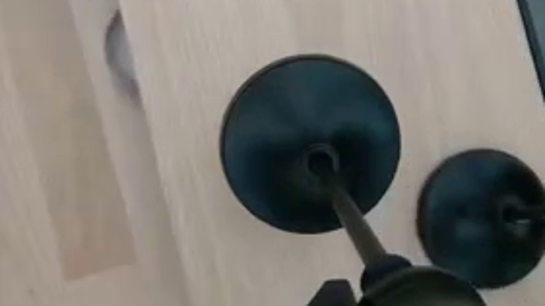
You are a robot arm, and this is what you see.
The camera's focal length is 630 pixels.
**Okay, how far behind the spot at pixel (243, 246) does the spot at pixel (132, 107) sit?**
151 millimeters.

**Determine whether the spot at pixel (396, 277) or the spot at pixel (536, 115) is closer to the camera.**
The spot at pixel (396, 277).

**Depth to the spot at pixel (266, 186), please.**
164 millimeters.

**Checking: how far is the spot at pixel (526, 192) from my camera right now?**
297 millimeters.

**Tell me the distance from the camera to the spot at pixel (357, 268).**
292 millimeters.

